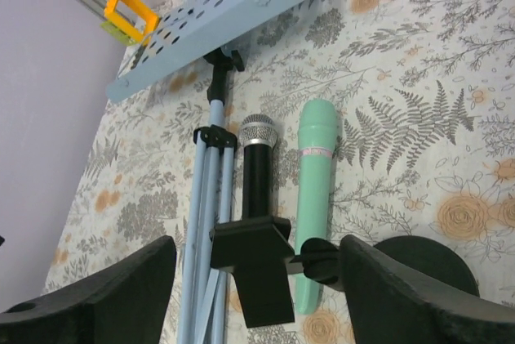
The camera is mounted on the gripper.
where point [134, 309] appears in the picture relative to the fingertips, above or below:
below
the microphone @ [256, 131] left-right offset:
left by 2 millimetres
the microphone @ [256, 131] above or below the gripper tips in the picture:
above
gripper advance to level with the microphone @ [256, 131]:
261 millimetres
